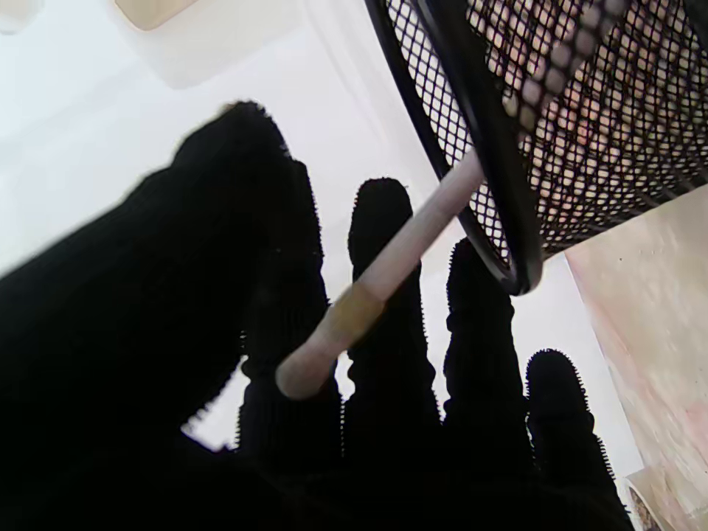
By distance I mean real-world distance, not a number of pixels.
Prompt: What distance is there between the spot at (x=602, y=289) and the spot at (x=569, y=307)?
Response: 9.3 cm.

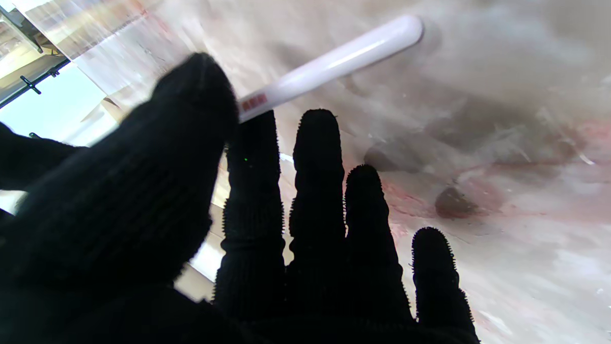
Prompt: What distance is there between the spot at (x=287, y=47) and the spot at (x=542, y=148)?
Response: 9.9 cm.

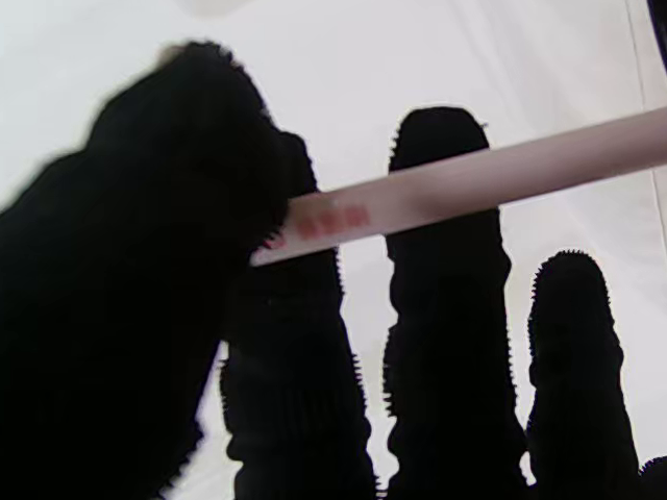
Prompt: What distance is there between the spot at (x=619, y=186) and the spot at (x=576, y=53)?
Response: 8.4 cm.

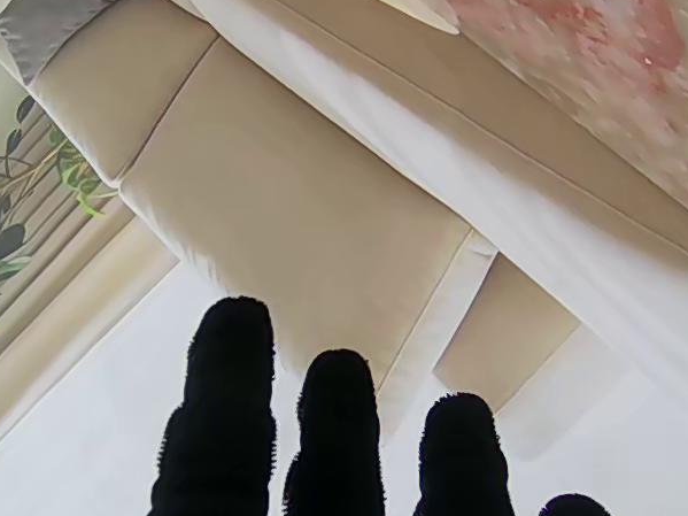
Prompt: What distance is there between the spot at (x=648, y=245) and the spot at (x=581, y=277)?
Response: 6.0 cm.

